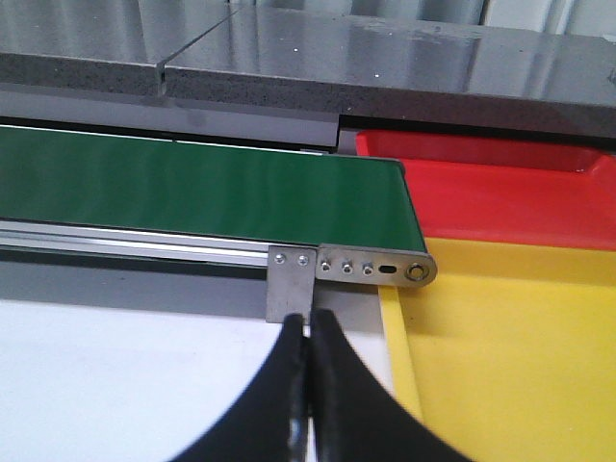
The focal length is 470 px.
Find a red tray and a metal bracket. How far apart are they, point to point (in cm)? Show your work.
Red tray: at (477, 188), depth ≈ 56.2 cm
Metal bracket: at (292, 265), depth ≈ 32.4 cm
Gap across the image ≈ 22.4 cm
Depth gap = 56.2 - 32.4 = 23.8 cm
Distance = sqrt(gap across the image^2 + depth gap^2) = sqrt(22.4^2 + 23.8^2) = 32.7 cm
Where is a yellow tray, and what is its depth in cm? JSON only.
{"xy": [503, 346], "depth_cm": 34.2}
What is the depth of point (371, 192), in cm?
39.0
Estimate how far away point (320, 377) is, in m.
0.09
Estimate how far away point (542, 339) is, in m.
0.35
